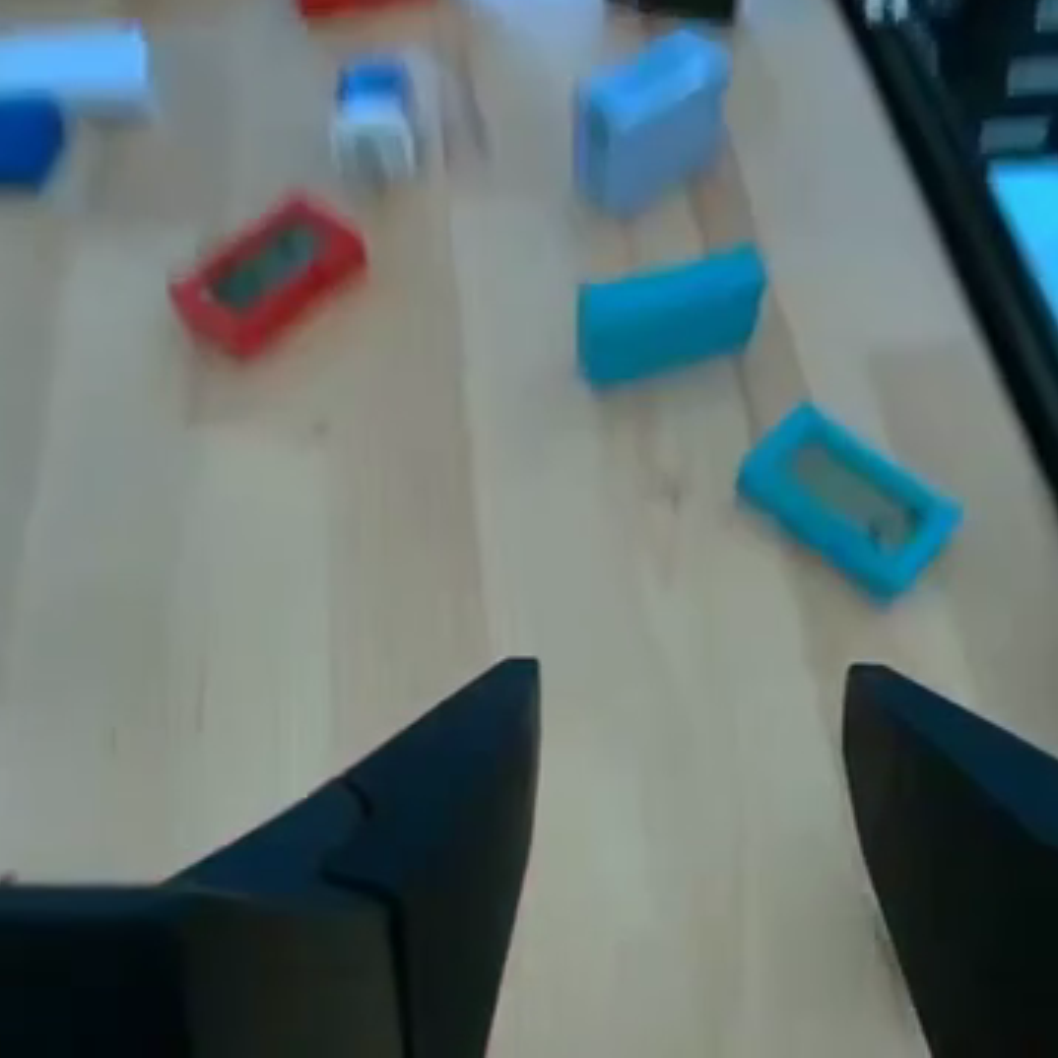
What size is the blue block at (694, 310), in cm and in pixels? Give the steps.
Physical size ≈ 6.4 cm
Edges: (579, 340), (760, 294)
Size in pixels = √((760 - 579)² + (340 - 294)²) = 187 px
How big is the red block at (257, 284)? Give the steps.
Physical size ≈ 6.6 cm
Edges: (195, 336), (337, 219)
Size in pixels = √((337 - 195)² + (336 - 219)²) = 184 px
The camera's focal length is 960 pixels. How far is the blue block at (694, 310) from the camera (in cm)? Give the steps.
Distance = focal length × physical size / size in pixels = 960 × 6.4 / 187 = 32.9 cm
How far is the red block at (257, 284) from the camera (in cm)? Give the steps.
Distance = focal length × physical size / size in pixels = 960 × 6.6 / 184 = 34.4 cm
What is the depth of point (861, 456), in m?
0.304
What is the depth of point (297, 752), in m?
0.267
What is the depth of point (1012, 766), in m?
0.078
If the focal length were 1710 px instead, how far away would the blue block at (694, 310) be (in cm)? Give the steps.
Distance = focal length × physical size / size in pixels = 1710 × 6.4 / 187 = 58.5 cm
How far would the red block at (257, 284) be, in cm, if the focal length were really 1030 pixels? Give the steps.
Distance = focal length × physical size / size in pixels = 1030 × 6.6 / 184 = 36.9 cm
